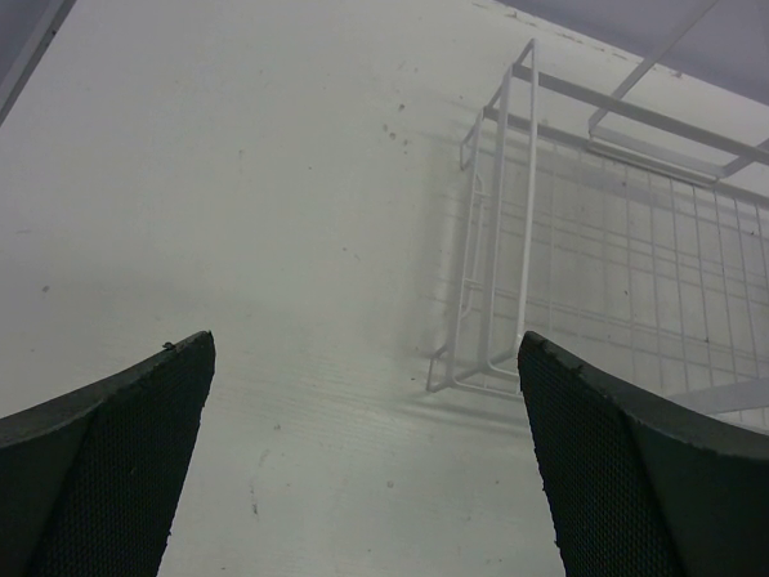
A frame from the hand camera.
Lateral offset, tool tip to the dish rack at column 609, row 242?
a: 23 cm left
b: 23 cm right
b
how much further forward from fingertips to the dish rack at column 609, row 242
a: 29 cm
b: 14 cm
a
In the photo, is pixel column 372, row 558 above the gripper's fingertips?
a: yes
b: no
b
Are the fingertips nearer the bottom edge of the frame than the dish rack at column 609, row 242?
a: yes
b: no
a
